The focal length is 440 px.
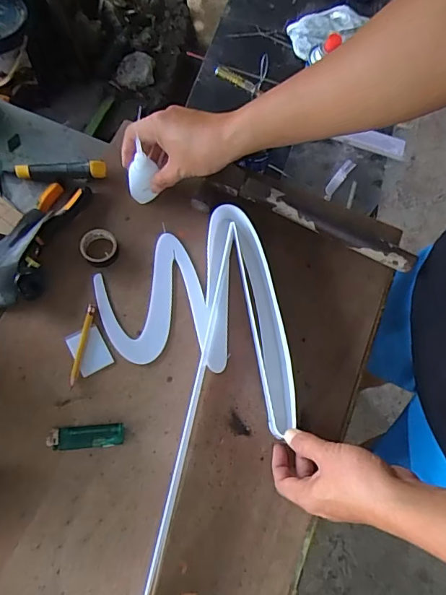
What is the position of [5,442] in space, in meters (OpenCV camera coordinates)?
(-0.239, 0.159, 0.487)

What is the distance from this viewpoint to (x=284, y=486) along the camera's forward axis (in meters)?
0.454

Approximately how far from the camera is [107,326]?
1.753 feet

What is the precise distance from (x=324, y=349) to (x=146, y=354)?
216 millimetres

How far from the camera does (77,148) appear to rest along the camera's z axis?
62.4 cm

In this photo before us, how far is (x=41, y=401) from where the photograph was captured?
50.1 centimetres

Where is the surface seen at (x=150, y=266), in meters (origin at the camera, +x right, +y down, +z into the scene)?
(-0.092, -0.039, 0.563)

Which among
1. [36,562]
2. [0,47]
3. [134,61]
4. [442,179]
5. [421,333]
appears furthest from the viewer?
[442,179]

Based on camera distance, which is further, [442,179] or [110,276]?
[442,179]

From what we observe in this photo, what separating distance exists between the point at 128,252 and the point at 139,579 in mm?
365

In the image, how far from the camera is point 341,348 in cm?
54.1

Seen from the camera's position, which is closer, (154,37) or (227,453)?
(227,453)

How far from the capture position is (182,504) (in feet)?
1.563

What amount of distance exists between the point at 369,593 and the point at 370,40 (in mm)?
1245

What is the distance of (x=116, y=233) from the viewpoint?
57.0 cm

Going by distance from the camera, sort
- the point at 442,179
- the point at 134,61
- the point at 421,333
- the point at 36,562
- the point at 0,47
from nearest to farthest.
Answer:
the point at 36,562
the point at 421,333
the point at 0,47
the point at 134,61
the point at 442,179

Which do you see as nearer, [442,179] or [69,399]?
[69,399]

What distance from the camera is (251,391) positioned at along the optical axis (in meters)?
0.522

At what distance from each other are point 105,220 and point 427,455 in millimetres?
502

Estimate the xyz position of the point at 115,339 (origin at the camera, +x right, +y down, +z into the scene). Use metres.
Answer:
(-0.128, 0.050, 0.529)

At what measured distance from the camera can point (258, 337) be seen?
543 millimetres

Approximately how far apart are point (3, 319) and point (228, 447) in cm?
30.7

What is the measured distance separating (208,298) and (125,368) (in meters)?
0.131
